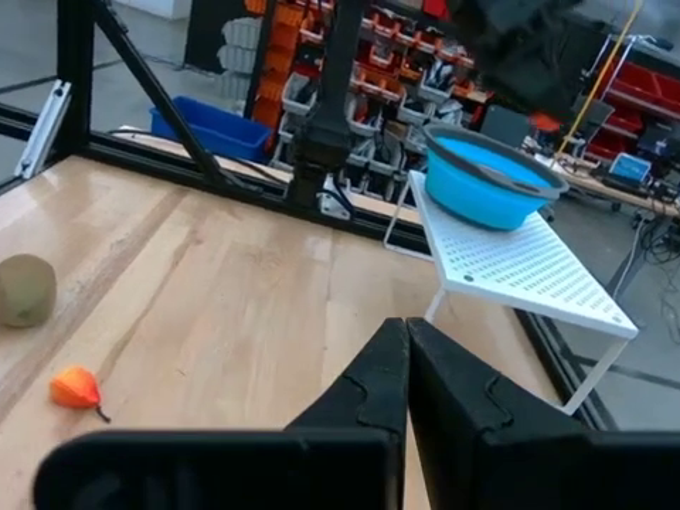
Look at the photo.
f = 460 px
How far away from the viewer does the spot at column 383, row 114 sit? Close to 227.7 cm.
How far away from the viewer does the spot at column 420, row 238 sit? Close to 79.2 cm.
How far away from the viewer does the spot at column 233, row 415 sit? Close to 39.7 cm.
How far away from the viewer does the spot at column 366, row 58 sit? Close to 225.4 cm.
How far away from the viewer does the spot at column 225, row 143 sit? Close to 218.8 cm.
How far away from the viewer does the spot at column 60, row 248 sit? Close to 52.2 cm.
